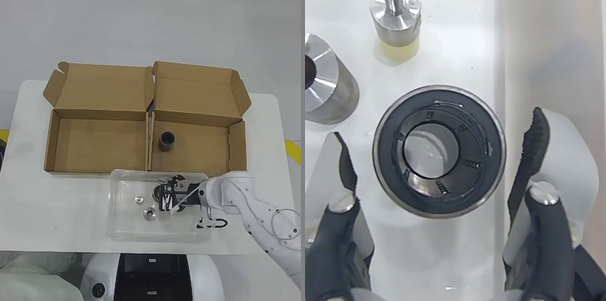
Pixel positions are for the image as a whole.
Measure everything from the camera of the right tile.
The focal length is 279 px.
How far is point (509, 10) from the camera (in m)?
0.180
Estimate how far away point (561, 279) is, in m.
0.066
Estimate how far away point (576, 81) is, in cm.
10.5
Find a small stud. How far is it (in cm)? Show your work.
Location: (394, 14)
Opposite edges: (370, 12), (420, 14)
Span in pixels = √((420 − 370)² + (14 − 12)²) = 50 px
Physical span ≈ 2.4 cm
Distance = focal length × physical span ÷ span in pixels = 279 × 2.4 ÷ 50 = 13.4 cm
